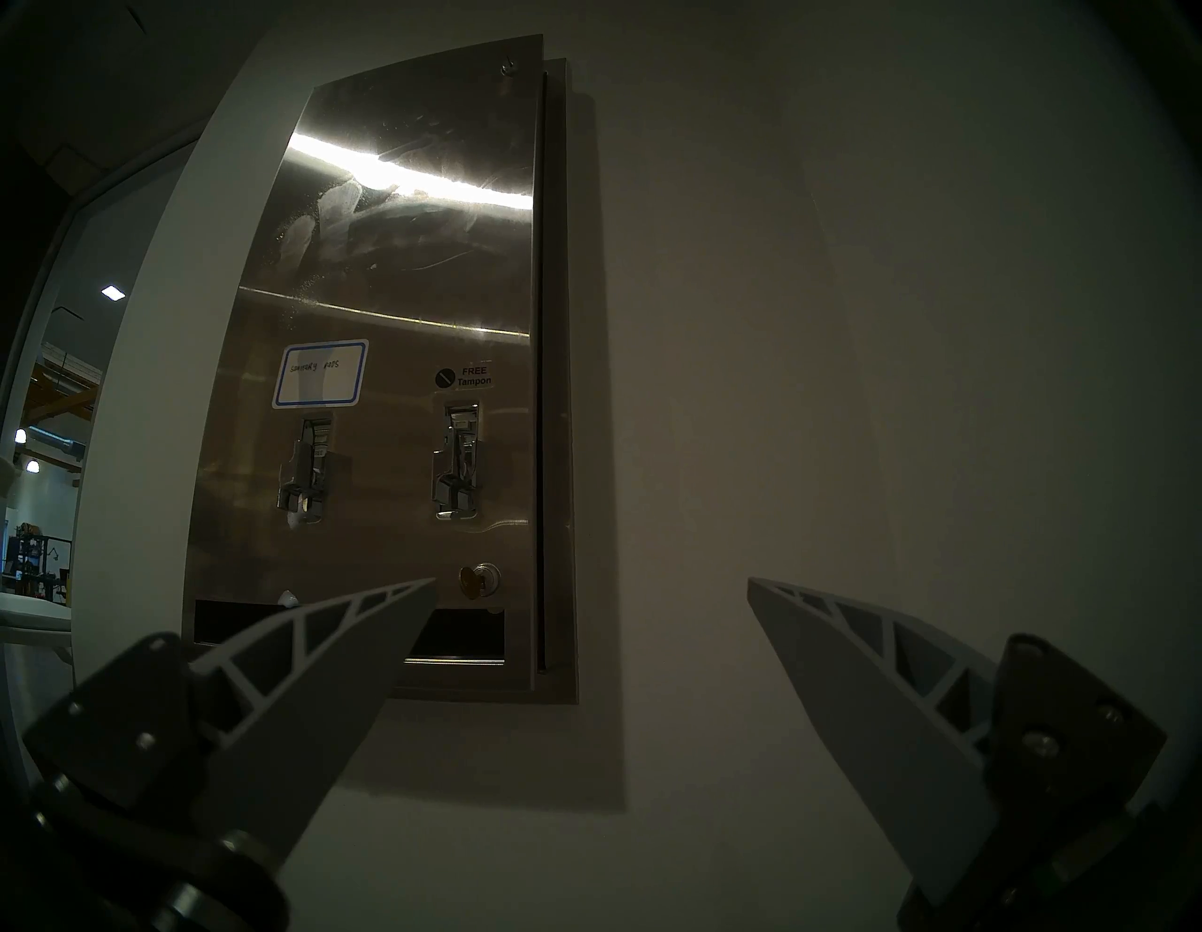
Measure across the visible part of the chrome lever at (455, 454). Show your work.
Physical size ≈ 8.5 cm
Opposite edges: (454, 519), (456, 405)
Size in pixels = √((456 - 454)² + (519 - 405)²) = 114 px
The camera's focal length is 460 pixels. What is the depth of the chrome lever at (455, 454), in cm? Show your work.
Depth = focal length × physical size / size in pixels = 460 × 8.5 / 114 = 34.3 cm
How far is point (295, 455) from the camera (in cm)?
32.8
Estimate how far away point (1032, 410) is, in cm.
34.7
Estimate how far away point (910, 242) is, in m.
0.402
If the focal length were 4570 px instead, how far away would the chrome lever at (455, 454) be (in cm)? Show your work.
Depth = focal length × physical size / size in pixels = 4570 × 8.5 / 114 = 340.7 cm
